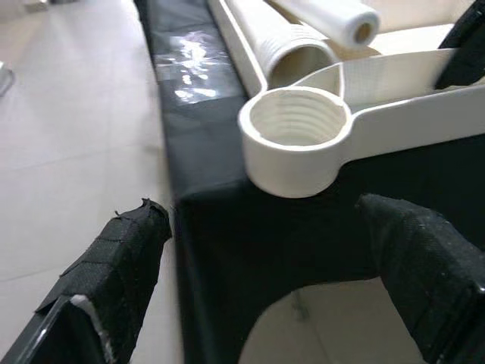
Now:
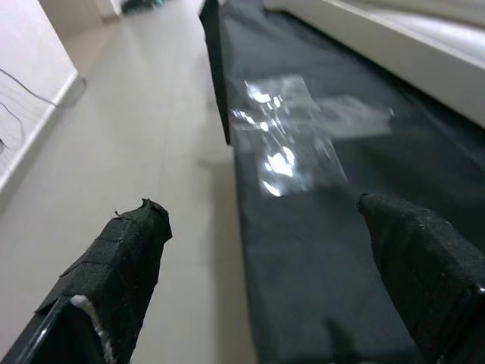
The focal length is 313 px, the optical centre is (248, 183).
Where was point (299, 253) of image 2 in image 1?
[206, 135]
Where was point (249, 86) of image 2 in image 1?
[173, 38]
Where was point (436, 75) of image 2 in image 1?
hidden
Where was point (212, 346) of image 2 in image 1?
[168, 313]
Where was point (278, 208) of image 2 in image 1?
[192, 112]
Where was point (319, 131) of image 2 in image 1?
[228, 63]
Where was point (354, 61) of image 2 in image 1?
hidden
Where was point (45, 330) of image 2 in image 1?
on the gripper
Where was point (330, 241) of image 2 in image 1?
[229, 127]
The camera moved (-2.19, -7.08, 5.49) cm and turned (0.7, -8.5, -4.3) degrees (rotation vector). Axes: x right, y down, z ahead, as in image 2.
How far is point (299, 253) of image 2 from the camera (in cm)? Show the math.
Match in image 1: (206, 135)
Lens distortion: small
Without the rotation = (206, 135) rotated by (-0.7, 8.5, 4.3) degrees = (256, 138)
Parallax in y = 138 - 253 = -115 px
Pixels from centre = 138 - 183 = -45 px
Depth = (focal length * move down - pixels from centre * move ahead) / parallax = (313 * (-7.08) - (-45) * 5.49) / (-115) = (-2216.04 - (-247.05)) / (-115) = -1968.99 / (-115) = 17.1 cm
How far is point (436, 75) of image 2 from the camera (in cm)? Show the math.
Match in image 1: hidden, so can't triangulate
Depth: about 25.2 cm
